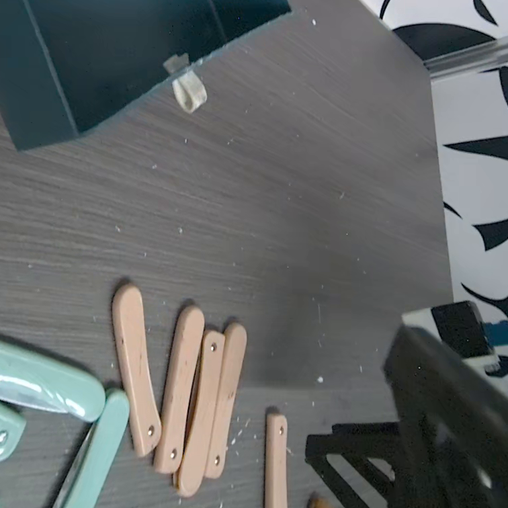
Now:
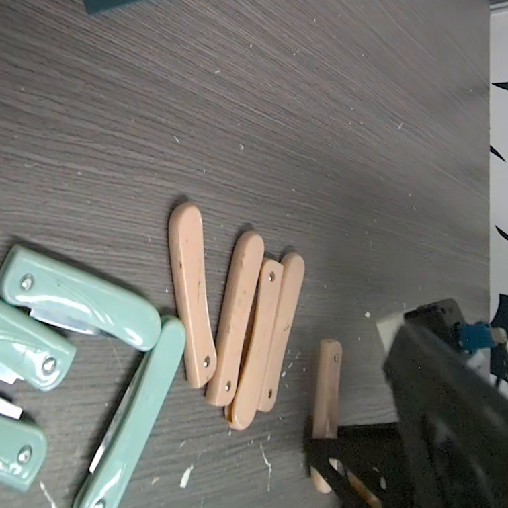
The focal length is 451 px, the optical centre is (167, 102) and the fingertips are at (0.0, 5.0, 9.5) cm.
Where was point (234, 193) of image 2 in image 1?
[175, 272]
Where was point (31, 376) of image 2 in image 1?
out of view
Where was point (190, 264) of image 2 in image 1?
[132, 339]
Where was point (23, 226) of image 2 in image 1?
out of view
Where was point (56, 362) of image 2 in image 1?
[8, 434]
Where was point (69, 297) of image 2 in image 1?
[20, 375]
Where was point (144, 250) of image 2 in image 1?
[90, 329]
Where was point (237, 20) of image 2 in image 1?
[171, 121]
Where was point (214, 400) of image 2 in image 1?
[160, 467]
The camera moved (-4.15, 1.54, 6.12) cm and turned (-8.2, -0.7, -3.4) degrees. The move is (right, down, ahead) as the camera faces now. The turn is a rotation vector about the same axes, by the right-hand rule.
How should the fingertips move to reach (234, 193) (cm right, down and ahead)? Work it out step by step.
Same point in image 1: (175, 272)
Lens distortion: small
Corrected for the turn = (175, 272) rotated by (8.2, 0.7, 3.4) degrees = (172, 202)
Parallax in x = 172 - 234 = -62 px
Pixels from centre = 172 - 167 = 5 px
Depth = (focal length · move right - pixels from centre · move ahead) / parallax = (451 · (-4.15) - 5 · 6.12) / (-62) = (-1871.65 - 30.6) / (-62) = -1902.25 / (-62) = 30.7 cm
Right of the camera ≈ 4.5 cm
Down from the camera ≈ 5.8 cm
From the fingertips = (right, down, depth) - fingertips = (4.5, 5.8, 30.7) - (0.0, 5.0, 9.5) = (4.5, 0.8, 21.2) cm
Between the fingers? no
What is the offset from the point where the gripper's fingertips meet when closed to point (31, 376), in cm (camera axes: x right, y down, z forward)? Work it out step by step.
Same point in image 1: out of view, so can't triangulate
Estimated depth ≈ 20.1 cm
Right of the camera ≈ -6.1 cm
Down from the camera ≈ 11.5 cm
From the fingertips = (right, down, depth) - fingertips = (-6.1, 11.5, 20.1) - (0.0, 5.0, 9.5) = (-6.1, 6.5, 10.6) cm
Between the fingers? no
